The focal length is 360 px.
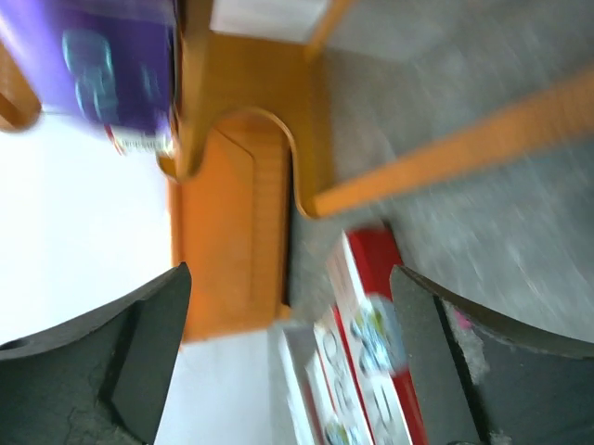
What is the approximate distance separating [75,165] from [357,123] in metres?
0.570

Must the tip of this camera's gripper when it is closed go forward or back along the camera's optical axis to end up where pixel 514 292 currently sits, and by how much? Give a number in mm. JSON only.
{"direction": "forward", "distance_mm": 34}

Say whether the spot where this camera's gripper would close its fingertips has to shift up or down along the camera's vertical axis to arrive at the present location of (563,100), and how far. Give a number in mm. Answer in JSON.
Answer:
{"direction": "up", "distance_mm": 67}

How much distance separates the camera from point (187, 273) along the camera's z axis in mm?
148

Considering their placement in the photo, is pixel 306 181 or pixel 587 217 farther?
pixel 306 181

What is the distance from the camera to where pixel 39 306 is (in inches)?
25.20

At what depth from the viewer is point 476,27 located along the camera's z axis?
0.650 feet

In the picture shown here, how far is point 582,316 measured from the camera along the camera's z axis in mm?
152

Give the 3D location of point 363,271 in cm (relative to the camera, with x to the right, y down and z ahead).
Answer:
(4.9, 3.4, 26.0)

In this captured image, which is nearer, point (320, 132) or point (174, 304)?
point (174, 304)

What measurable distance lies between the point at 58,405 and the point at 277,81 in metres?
0.361

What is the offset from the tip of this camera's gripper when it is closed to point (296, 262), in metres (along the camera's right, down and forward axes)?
(0.004, 0.035, 0.361)

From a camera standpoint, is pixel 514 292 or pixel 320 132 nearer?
pixel 514 292

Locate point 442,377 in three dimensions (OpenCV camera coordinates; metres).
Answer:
(0.041, 0.043, 0.100)

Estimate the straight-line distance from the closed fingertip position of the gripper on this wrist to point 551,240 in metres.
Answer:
0.121

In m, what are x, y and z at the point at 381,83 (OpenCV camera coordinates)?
(0.070, -0.112, 0.290)

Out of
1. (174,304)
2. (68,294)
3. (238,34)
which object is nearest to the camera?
(174,304)

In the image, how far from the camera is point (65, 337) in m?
0.078

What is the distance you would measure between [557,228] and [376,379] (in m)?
0.140

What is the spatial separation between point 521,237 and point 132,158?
68.1 centimetres

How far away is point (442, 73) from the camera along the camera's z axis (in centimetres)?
22.5

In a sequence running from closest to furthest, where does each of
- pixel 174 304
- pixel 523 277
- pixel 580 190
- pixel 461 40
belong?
pixel 174 304 < pixel 580 190 < pixel 523 277 < pixel 461 40

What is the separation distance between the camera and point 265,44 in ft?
1.243

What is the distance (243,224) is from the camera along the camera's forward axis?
1.566ft

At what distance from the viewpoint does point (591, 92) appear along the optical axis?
0.414 feet

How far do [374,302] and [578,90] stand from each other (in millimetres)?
164

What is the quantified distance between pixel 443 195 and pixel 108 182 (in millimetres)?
638
